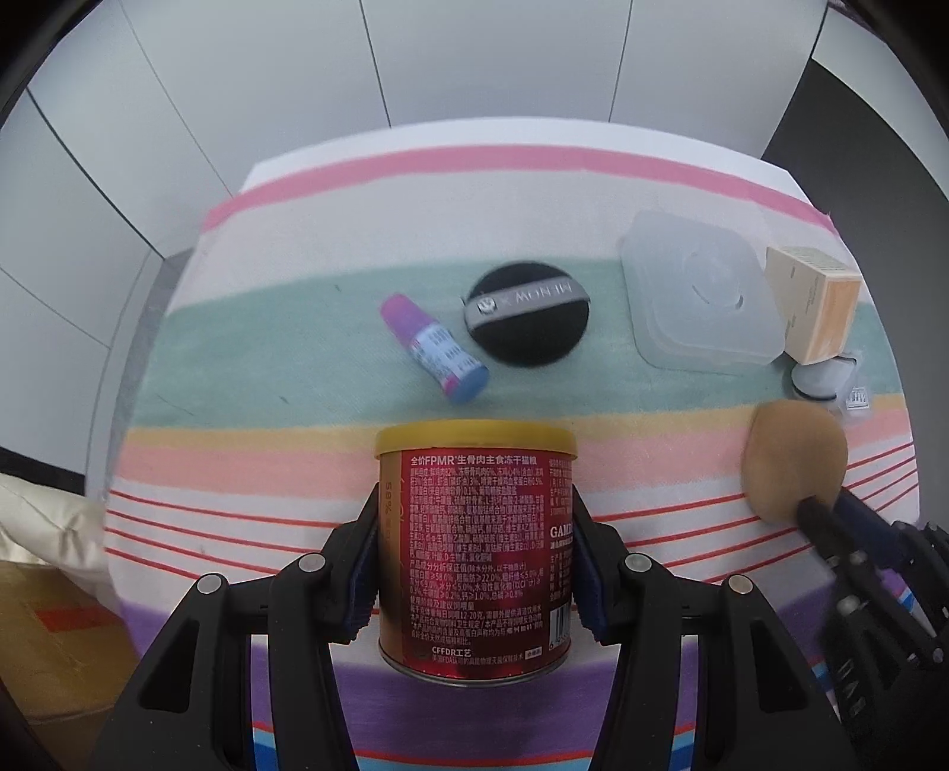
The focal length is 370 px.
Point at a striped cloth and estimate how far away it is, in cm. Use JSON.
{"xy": [274, 376], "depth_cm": 16.5}
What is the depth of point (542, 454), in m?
0.084
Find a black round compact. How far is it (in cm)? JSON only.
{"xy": [525, 311], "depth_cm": 15.2}
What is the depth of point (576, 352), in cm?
16.1
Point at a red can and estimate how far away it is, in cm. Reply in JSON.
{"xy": [475, 499], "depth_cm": 7.8}
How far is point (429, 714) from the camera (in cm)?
11.3
